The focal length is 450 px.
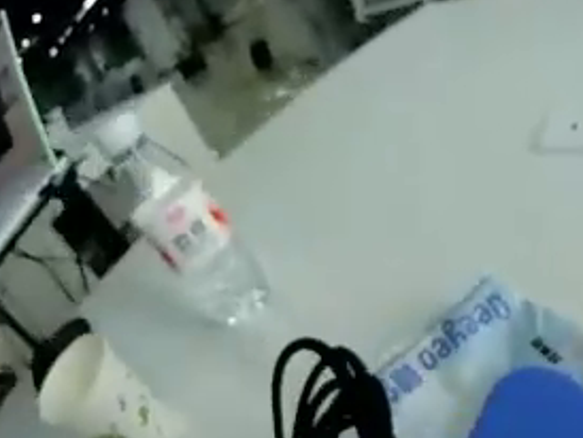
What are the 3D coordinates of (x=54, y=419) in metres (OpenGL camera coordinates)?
(-0.157, -0.119, -0.237)

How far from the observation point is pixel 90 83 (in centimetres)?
451.2

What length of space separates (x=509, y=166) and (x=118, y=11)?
17.031ft

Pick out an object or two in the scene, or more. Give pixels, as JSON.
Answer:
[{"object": "black cable", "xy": [330, 396]}]

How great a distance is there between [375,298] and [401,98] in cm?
33.1

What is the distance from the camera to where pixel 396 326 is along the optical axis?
0.264 m

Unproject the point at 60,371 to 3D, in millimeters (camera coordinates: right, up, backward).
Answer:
(-169, -101, -277)

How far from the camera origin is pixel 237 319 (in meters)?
0.346

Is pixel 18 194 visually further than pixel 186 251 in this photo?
Yes

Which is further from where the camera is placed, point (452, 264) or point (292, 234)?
point (292, 234)

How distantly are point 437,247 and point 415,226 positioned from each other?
1.32 inches

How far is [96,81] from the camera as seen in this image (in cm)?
455.4

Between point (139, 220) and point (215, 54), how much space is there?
16.071 ft

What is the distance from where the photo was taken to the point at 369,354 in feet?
0.846

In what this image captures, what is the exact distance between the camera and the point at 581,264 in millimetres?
225

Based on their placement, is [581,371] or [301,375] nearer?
[581,371]

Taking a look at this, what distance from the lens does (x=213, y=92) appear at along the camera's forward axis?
4748 millimetres

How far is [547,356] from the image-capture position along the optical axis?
186mm
